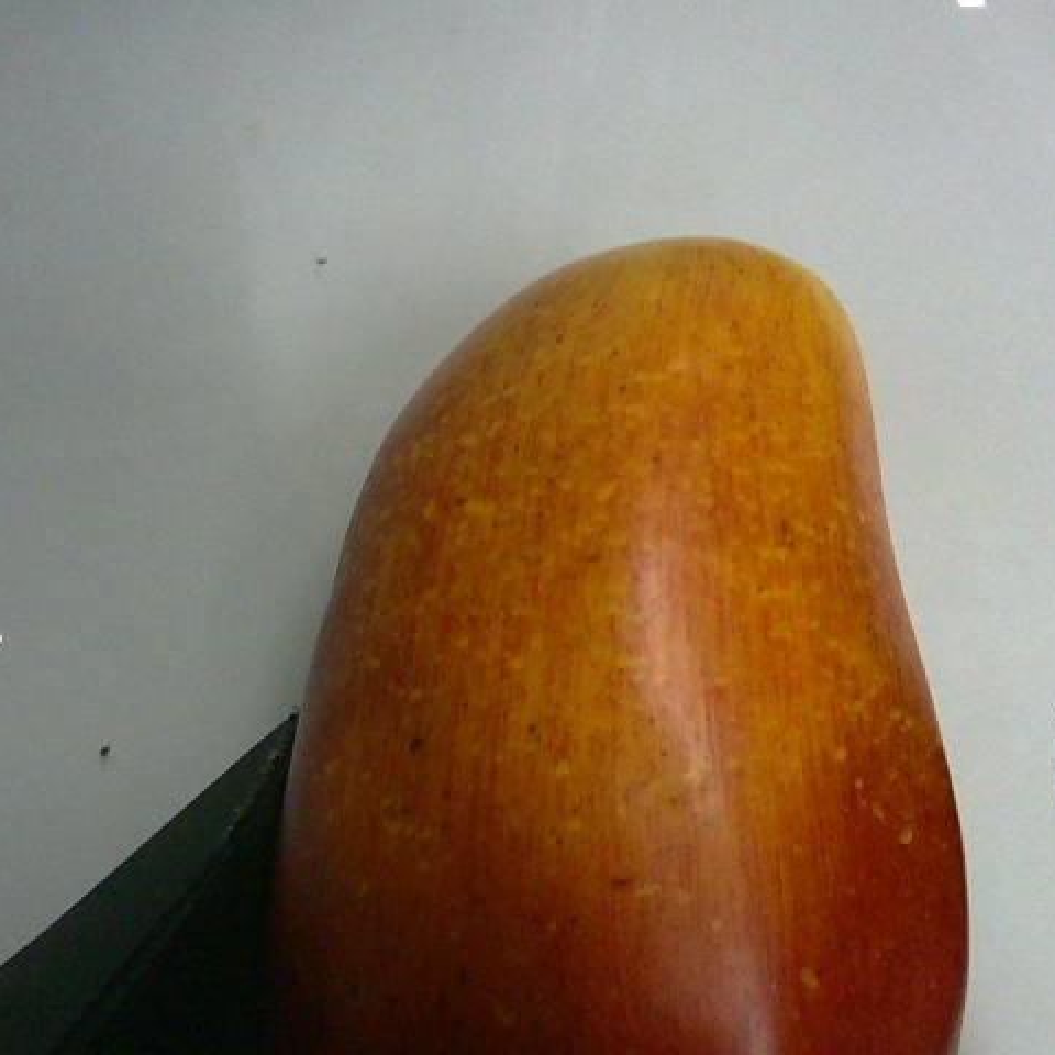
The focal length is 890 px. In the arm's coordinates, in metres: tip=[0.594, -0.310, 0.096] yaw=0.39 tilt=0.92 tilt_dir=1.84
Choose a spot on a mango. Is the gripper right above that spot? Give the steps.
Mango: at (634, 706)
Where the gripper would land: (687, 747)
Error right in the picture ≈ -0.012 m
Error up in the picture ≈ -0.003 m
Picture right, in the arm's axes = (cos(yaw), sin(yaw)) = (cos(0.39), sin(0.39)) = (0.925, 0.380)
Picture up, in the arm's axes = (-sin(yaw), cos(yaw)) = (-0.380, 0.925)
Move = error right × picture right + error up × picture up = -0.012 × (0.925, 0.380) + (-0.003) × (-0.380, 0.925) = (-0.010, -0.007) m
Target = tip + move = (0.594, -0.310) + (-0.010, -0.007) = (0.584, -0.317) m
Length of the move = √((-0.010)² + (-0.007)²) = 0.012 m
Lined up (within 0.02 m)? 0.012 < 0.02, so yes
